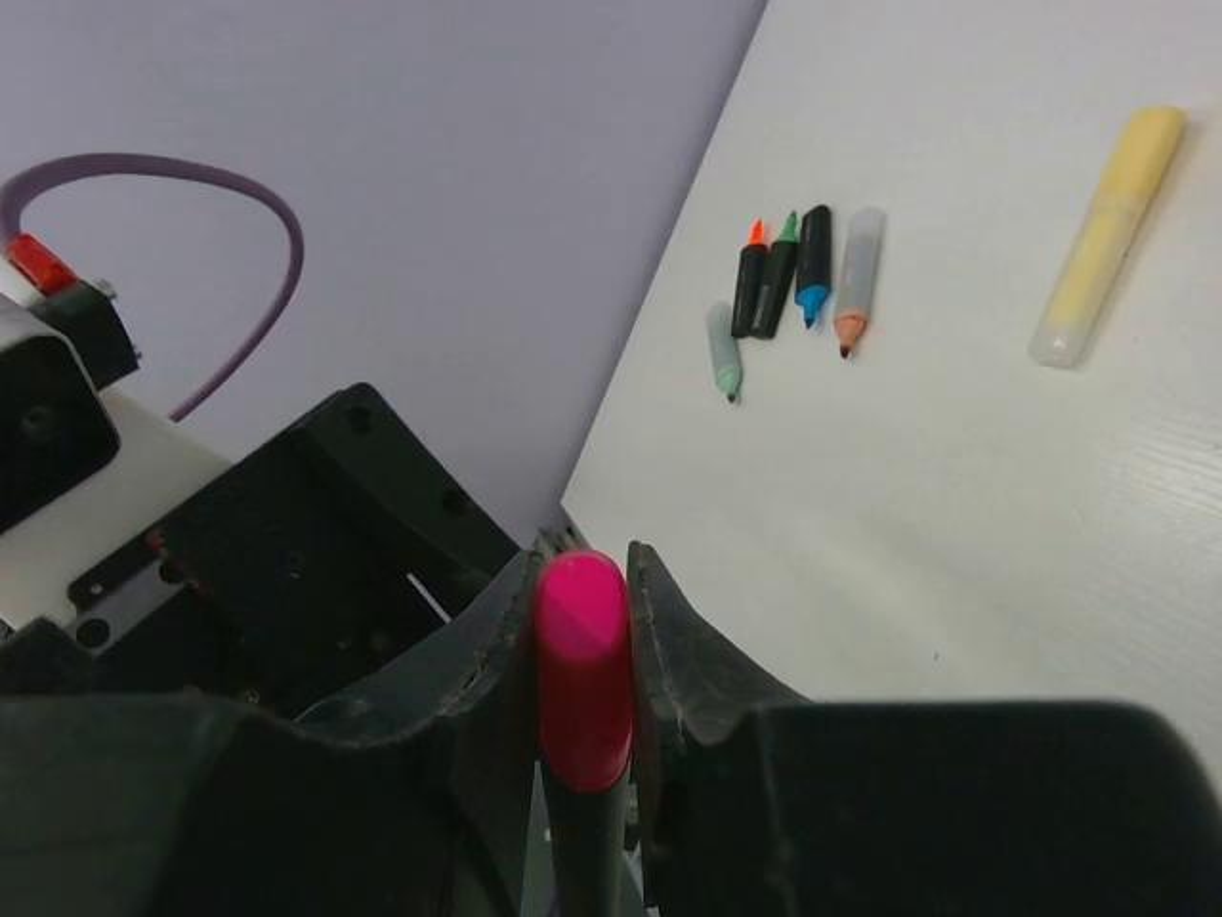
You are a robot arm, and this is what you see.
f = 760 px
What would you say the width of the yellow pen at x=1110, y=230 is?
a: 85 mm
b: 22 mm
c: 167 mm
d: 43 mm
b: 22 mm
